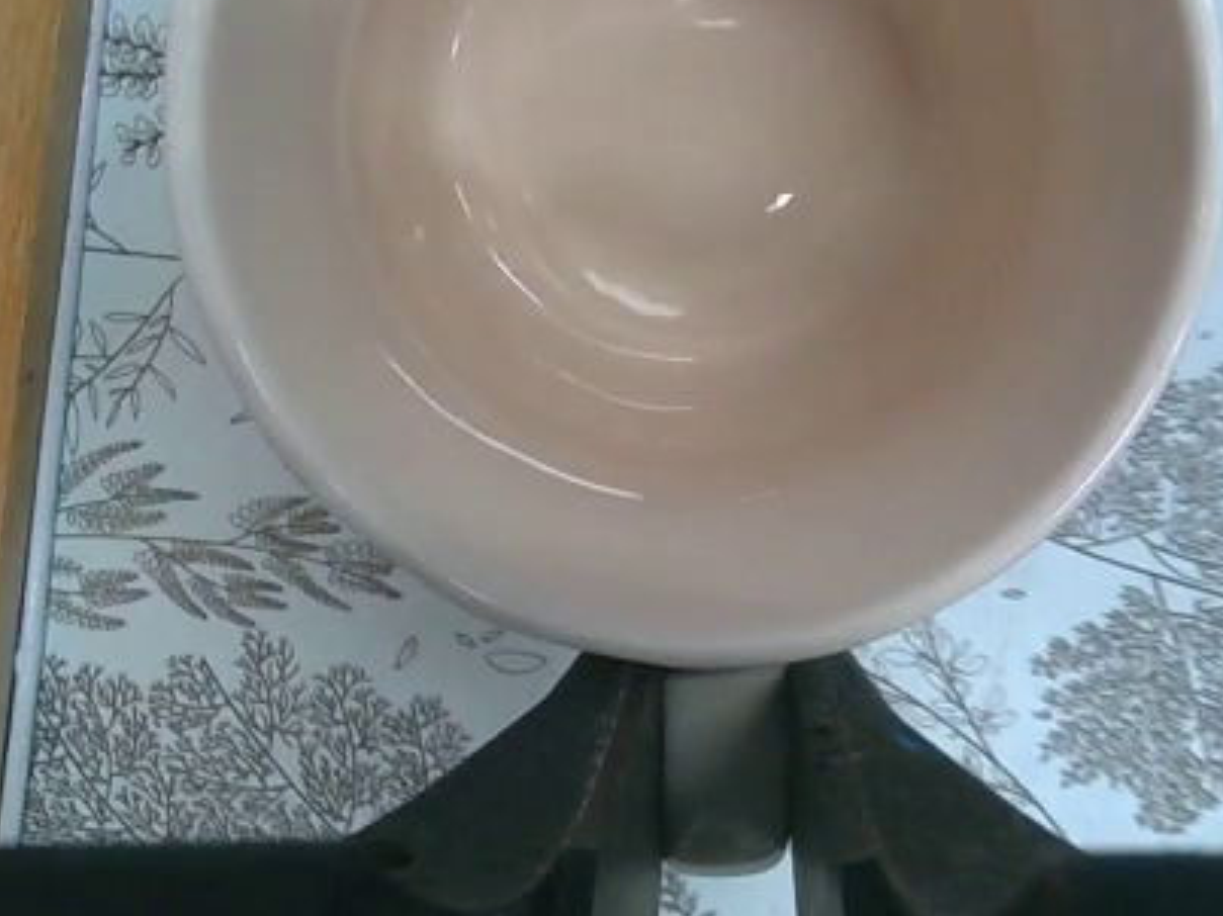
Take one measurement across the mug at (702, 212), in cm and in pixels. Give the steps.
Actual size ≈ 8.8 cm
Edge pixels: (177, 212), (1218, 212)
Size in pixels = 1218 - 177 = 1041 px
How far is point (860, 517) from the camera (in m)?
0.12
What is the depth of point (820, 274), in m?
0.14
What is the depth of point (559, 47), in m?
0.14
